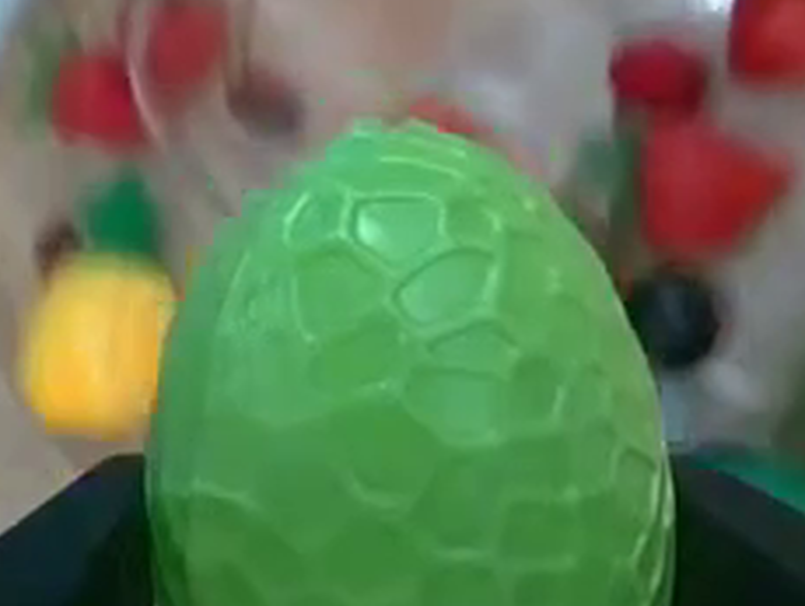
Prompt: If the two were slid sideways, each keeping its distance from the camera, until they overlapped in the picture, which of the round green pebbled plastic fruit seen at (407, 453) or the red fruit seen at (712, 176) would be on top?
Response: the round green pebbled plastic fruit

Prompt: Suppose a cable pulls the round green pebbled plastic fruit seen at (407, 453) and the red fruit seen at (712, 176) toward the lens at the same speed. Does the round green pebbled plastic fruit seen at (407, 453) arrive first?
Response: yes

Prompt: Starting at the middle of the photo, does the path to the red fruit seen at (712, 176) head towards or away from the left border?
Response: away from

